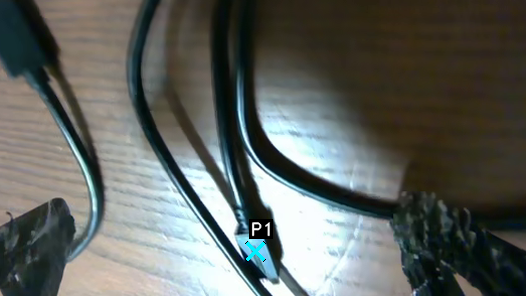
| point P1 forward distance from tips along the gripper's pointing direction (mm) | 11 |
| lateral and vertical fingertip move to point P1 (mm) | right by 9; down by 19 |
